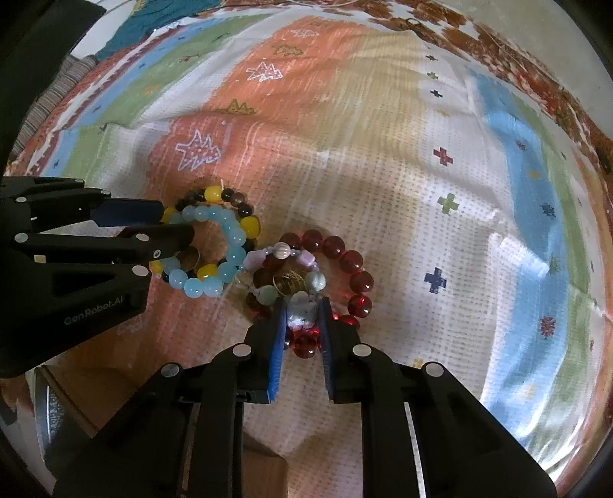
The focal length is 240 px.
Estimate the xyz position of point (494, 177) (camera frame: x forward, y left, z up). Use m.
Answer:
(0.155, -0.171, 0.066)

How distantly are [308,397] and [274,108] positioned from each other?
21.5 cm

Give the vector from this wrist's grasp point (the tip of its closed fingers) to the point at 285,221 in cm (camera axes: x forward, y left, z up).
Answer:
(1.4, 1.4, 5.4)

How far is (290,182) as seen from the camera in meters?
0.151

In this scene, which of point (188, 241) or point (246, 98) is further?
point (246, 98)

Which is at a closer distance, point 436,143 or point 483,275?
point 483,275

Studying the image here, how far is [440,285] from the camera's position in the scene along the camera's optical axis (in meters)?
0.127

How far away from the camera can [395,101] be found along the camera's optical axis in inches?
7.13

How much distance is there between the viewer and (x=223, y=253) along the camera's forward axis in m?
0.138

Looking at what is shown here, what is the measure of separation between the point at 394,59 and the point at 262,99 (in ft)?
0.637

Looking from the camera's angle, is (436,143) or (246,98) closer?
(436,143)

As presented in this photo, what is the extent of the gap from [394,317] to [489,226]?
0.100 meters

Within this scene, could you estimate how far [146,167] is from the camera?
151 mm

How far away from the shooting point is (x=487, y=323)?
0.375ft

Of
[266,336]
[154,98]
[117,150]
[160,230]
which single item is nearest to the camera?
[266,336]

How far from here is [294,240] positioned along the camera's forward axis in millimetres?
134

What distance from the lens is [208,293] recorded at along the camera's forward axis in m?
0.120

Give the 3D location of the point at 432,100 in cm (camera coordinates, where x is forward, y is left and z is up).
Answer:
(18.7, -13.5, 15.9)

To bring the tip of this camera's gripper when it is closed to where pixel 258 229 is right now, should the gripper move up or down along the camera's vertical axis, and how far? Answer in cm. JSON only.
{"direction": "up", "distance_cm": 4.9}

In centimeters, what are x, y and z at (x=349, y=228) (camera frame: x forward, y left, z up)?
(14.0, -2.6, 1.3)

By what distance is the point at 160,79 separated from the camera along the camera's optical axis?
20.2cm

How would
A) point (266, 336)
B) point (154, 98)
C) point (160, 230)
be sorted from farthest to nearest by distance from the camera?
point (154, 98) > point (160, 230) > point (266, 336)

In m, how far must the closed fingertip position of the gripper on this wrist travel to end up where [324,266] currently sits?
0.029

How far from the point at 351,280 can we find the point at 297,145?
0.323ft

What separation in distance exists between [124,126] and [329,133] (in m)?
0.215

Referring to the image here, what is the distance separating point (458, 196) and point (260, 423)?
0.633 feet

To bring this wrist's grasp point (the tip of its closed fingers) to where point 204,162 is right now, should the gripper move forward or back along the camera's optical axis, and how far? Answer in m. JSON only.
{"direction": "forward", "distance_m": 0.024}
